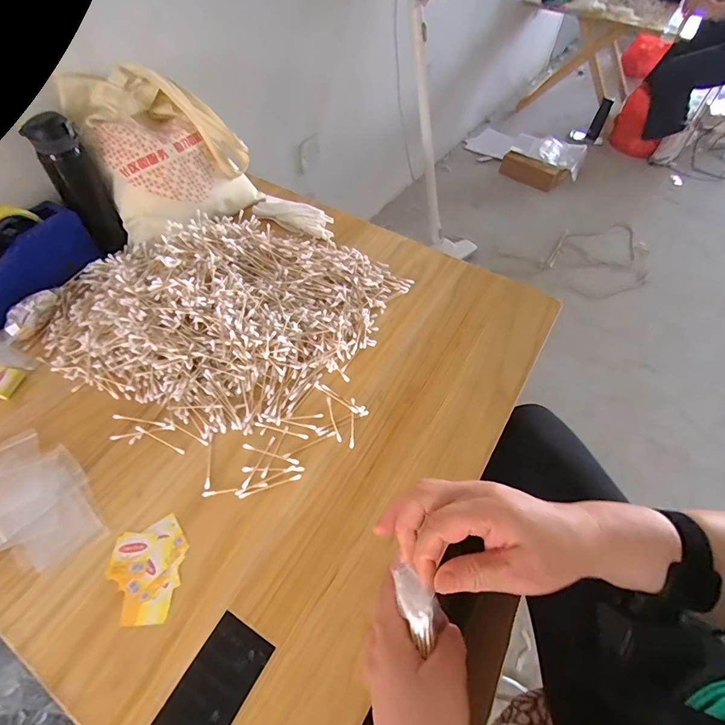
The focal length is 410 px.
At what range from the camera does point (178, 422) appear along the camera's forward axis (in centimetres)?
53.6

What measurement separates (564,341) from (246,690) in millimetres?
1372

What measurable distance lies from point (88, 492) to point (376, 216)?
4.577 ft

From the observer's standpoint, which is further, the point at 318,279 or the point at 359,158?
the point at 359,158

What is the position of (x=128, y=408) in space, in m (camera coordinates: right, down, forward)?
(-0.309, 0.060, 0.546)

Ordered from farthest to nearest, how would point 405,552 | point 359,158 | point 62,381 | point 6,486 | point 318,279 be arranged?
1. point 359,158
2. point 318,279
3. point 62,381
4. point 6,486
5. point 405,552

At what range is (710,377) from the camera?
148.1cm

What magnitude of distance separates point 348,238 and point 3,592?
688mm

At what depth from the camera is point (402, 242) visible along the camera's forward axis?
2.595ft

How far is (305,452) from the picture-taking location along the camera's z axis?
519mm

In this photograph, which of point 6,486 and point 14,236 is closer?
point 6,486

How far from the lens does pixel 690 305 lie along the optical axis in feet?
5.483

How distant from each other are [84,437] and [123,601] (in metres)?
0.209

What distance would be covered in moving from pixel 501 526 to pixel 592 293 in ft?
5.057

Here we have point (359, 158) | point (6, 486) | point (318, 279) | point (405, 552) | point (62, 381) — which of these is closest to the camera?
point (405, 552)

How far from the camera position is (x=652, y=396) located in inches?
52.78

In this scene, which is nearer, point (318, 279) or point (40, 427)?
point (40, 427)

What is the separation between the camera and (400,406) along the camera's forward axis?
571 millimetres

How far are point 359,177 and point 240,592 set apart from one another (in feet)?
4.488

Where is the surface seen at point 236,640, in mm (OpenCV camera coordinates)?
(-122, 270, 402)

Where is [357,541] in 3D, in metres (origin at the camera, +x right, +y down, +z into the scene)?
(-0.006, 0.200, 0.459)

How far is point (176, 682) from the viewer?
0.381m

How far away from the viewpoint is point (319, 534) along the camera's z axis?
1.511 ft
